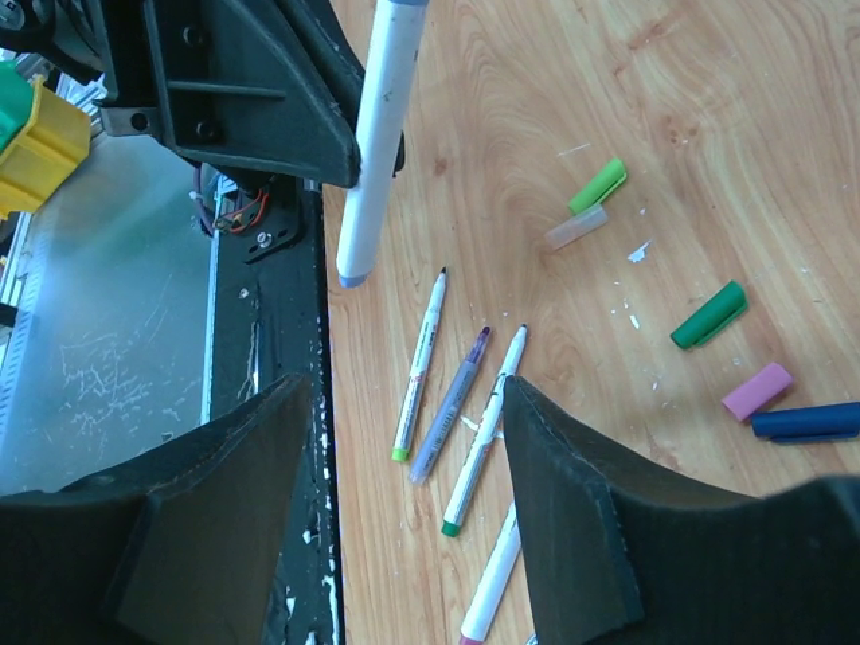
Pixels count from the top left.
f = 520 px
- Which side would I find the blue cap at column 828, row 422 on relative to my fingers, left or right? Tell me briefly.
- Going by the photo, right.
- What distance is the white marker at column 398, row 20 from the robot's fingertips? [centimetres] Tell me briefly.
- Close to 9.5 cm.
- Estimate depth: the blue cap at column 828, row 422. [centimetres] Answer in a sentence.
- The depth is 22.5 cm.
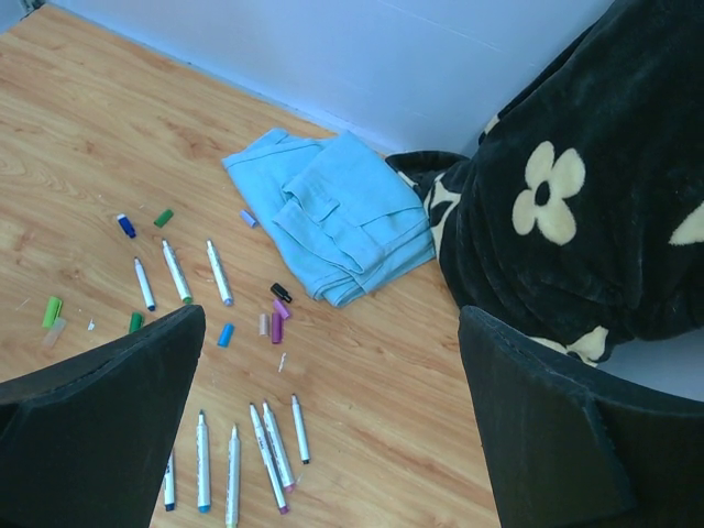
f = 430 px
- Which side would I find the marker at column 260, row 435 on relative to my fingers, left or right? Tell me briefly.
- Going by the photo, left.
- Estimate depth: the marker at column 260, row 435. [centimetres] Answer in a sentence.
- The depth is 52.0 cm.
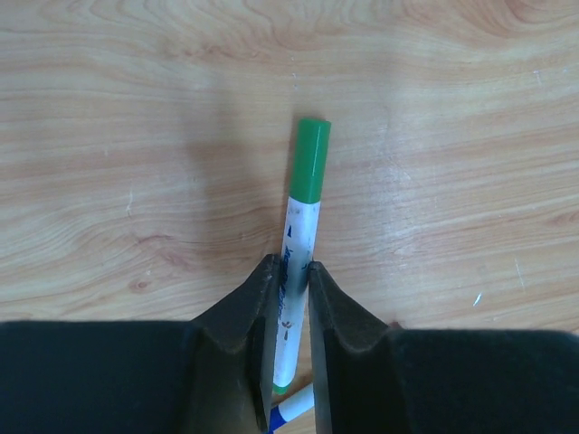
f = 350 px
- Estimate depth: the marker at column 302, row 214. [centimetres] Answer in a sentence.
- The depth is 13.4 cm.
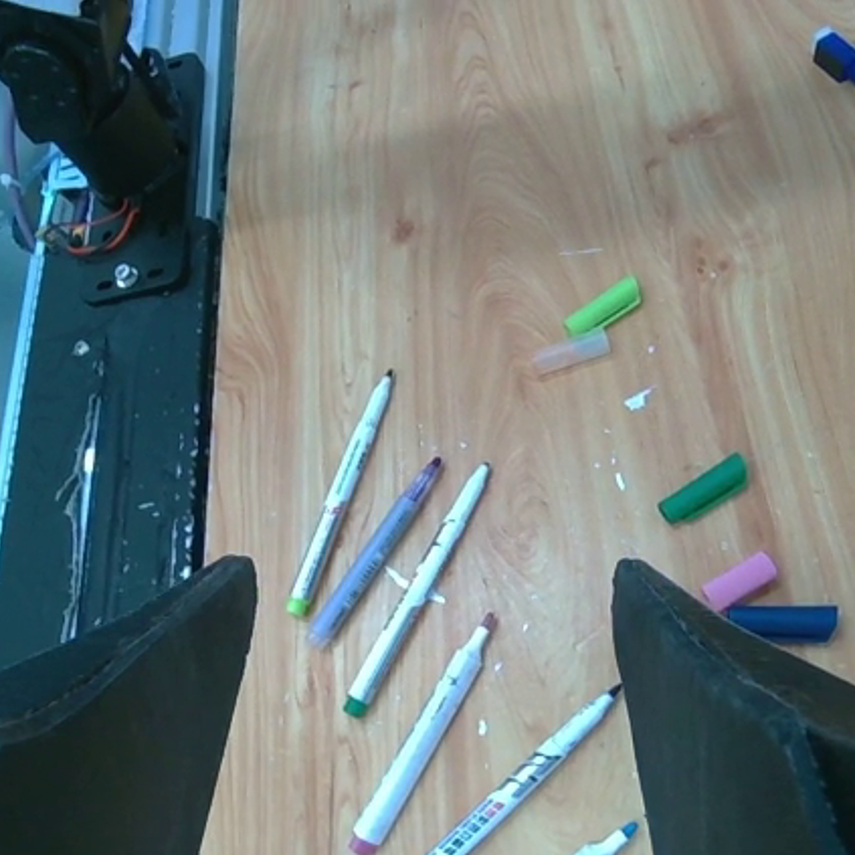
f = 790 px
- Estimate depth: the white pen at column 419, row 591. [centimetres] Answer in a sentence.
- The depth is 35.7 cm.
